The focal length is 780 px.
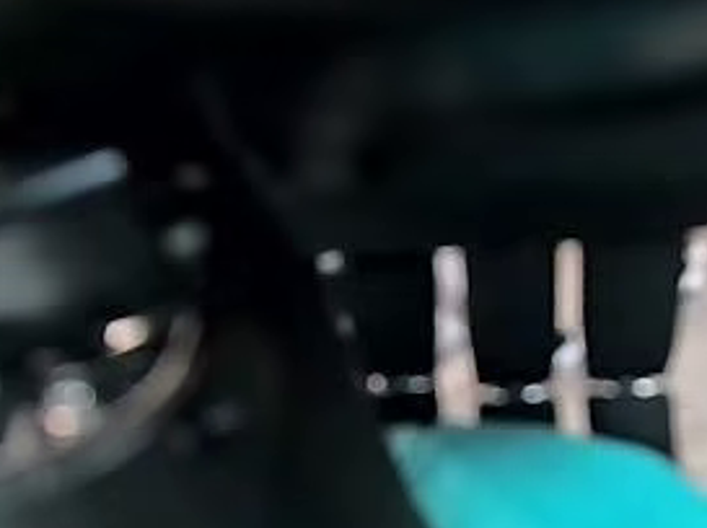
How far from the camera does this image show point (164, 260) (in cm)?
5.8

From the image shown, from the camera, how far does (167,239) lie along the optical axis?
58mm

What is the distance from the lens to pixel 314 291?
0.202 feet

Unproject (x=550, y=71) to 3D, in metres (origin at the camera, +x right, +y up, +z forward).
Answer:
(0.015, 0.015, 0.060)

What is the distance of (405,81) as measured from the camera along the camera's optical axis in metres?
0.064

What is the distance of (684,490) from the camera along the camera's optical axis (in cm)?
10.8

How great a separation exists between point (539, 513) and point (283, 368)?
0.064 metres

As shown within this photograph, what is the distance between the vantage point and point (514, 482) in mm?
108

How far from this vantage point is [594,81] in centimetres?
6.1

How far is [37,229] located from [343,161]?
0.026m

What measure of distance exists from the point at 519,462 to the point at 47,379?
72 mm

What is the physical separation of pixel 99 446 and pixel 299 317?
16mm

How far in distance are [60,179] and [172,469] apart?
21mm

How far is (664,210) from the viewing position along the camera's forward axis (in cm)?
8.0

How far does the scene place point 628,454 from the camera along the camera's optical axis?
11.1 cm

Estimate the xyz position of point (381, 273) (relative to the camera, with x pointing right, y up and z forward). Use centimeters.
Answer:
(0.5, -0.2, 12.9)

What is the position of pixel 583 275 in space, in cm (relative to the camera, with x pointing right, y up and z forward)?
(3.5, -0.2, 11.8)

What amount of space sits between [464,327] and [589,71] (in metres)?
0.075
